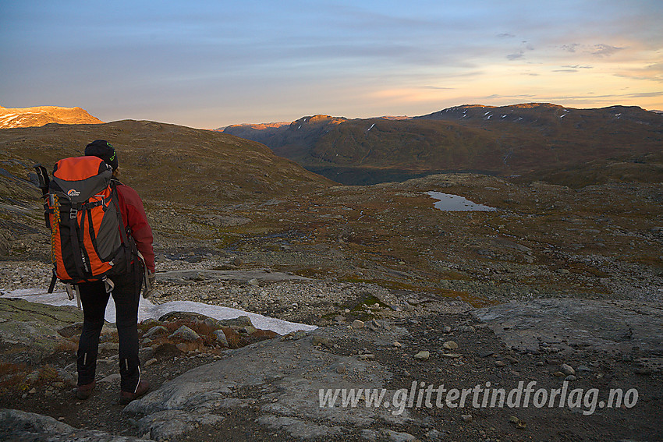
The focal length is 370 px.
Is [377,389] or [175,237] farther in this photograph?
[175,237]

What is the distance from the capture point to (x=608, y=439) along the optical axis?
5484 mm

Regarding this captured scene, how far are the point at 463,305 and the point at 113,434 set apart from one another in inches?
998

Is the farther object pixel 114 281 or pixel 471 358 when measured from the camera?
pixel 471 358

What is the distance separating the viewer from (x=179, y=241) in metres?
42.8

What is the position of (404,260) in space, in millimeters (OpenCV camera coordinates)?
(8639, 4712, 43406)

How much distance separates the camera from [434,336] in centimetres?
1098

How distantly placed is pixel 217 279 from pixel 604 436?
22.8m

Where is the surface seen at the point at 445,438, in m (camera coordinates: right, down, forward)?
(1.76, 3.35, 5.64)

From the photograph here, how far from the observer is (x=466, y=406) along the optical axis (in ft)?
22.1

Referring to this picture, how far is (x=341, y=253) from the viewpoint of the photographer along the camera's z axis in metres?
43.2

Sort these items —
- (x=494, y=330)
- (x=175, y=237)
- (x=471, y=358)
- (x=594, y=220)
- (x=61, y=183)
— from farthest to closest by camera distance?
(x=594, y=220)
(x=175, y=237)
(x=494, y=330)
(x=471, y=358)
(x=61, y=183)

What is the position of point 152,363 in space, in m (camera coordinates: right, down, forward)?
(-4.53, 3.61, 9.27)

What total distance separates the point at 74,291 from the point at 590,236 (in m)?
59.8

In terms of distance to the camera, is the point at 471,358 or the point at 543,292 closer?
the point at 471,358

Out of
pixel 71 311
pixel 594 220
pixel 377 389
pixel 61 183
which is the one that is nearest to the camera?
pixel 61 183

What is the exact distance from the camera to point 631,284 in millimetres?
34906

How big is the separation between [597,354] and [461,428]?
469cm

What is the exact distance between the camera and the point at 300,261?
1526 inches

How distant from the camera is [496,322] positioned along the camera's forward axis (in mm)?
11719

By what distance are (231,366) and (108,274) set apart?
353 centimetres

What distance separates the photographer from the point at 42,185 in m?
6.02

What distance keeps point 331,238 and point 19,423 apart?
48.1m
